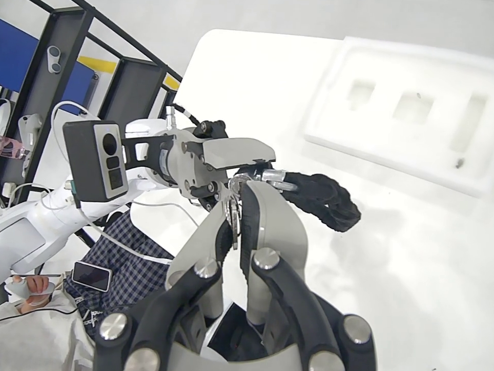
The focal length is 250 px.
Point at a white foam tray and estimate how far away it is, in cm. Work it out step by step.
Pixel: (432, 114)
Endpoints: (398, 169), (434, 48)
Apparent span = sqrt((434 - 398)^2 + (169 - 48)^2) = 126 px
Actual span ≈ 20.9 cm
Depth = focal length * actual span / apparent span = 250 * 20.9 / 126 = 41.5 cm
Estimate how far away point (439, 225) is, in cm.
38.0
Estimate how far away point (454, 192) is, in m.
0.376
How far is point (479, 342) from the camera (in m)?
0.332
